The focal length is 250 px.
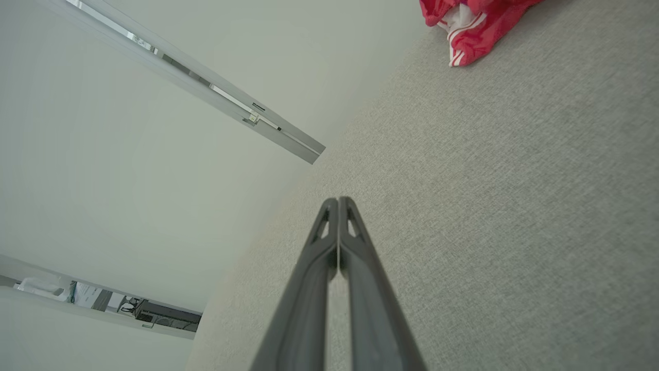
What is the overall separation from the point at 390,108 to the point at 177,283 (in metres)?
1.182

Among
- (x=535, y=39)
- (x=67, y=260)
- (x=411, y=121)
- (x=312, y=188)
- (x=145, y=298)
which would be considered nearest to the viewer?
(x=535, y=39)

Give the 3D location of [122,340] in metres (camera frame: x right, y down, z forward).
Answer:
(-0.733, 0.547, 0.858)

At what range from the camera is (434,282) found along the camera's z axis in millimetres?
174

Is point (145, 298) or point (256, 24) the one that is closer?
point (256, 24)

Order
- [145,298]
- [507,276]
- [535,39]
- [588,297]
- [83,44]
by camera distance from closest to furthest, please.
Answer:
1. [588,297]
2. [507,276]
3. [535,39]
4. [83,44]
5. [145,298]

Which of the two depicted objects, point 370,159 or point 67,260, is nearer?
point 370,159

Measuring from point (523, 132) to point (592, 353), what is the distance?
0.424 ft

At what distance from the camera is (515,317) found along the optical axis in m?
0.133

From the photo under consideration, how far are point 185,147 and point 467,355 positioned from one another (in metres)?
0.824

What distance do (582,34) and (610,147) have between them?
0.096m

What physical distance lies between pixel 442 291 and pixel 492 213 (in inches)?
2.40

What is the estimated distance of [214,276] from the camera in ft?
3.573

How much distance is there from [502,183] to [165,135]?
826 mm

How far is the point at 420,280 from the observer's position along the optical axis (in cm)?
18.3

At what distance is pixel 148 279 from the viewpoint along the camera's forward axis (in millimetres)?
1052

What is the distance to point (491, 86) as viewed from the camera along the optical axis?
0.209 m

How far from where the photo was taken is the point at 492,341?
13.6 cm

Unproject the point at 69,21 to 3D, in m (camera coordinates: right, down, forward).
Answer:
(-0.607, -0.382, 0.546)

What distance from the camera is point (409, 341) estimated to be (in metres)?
0.052

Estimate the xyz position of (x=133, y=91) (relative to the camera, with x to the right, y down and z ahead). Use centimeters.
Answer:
(-51.8, -24.7, 64.9)

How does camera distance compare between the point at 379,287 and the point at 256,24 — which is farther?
the point at 256,24

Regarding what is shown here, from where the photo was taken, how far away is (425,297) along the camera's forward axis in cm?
17.5
